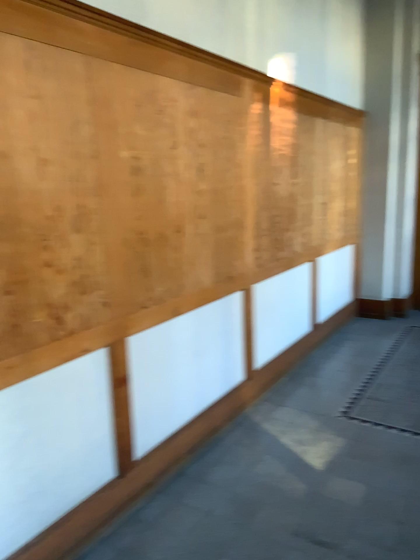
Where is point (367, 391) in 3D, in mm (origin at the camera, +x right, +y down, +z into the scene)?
(1180, 877, 3471)

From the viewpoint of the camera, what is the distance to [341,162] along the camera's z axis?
4.70 m

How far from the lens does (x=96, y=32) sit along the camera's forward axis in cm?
189

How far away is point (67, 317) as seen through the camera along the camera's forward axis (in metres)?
1.89

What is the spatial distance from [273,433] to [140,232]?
5.18 feet

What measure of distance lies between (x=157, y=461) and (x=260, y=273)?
148 cm

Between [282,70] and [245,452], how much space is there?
2.66m

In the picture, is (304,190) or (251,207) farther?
(304,190)

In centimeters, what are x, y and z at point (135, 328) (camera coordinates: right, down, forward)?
(-36, 26, 227)

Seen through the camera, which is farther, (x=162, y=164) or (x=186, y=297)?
(x=186, y=297)

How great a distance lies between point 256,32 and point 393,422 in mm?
2714

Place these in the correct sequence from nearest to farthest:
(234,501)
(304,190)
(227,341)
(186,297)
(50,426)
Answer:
(50,426)
(234,501)
(186,297)
(227,341)
(304,190)

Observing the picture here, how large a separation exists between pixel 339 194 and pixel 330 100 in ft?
3.02

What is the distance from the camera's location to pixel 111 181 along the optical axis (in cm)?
203

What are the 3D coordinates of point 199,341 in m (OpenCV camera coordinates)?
(-0.06, 0.41, 2.80)

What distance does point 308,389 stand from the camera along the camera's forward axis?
353 centimetres

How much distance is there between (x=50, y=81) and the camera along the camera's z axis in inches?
67.8

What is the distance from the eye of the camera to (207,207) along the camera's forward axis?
8.89 feet

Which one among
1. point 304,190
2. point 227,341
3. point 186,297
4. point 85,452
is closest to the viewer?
point 85,452

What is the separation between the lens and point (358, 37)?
4.88m

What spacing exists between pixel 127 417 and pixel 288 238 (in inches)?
81.5

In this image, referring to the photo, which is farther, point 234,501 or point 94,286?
point 234,501

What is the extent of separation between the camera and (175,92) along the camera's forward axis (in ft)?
7.78
